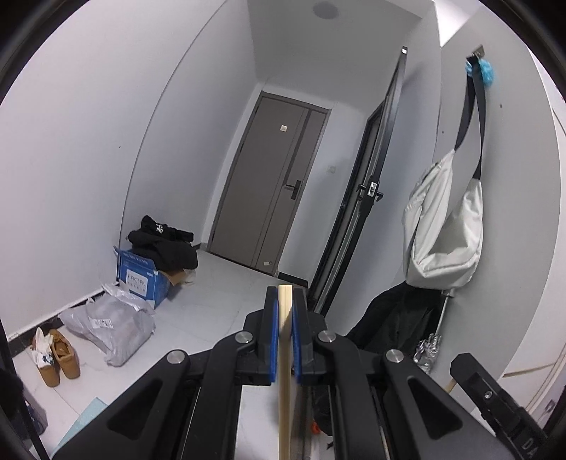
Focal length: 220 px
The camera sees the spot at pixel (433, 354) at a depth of 329 millimetres.
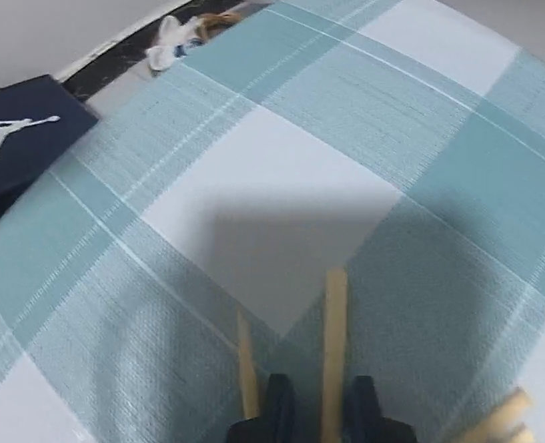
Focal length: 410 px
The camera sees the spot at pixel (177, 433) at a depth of 110 millimetres.
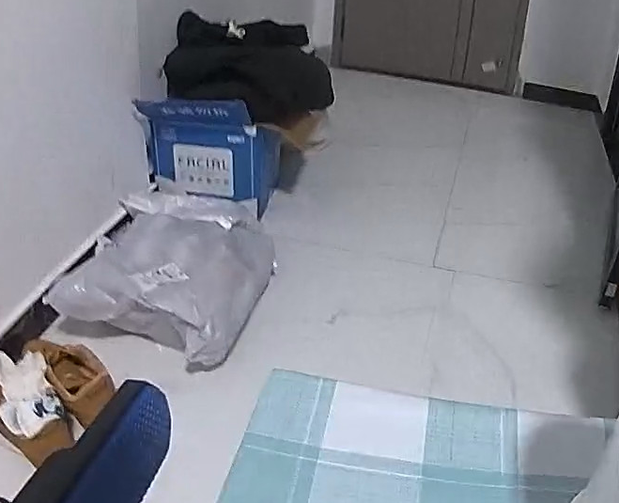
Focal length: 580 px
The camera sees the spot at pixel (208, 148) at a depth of 1355 millimetres.
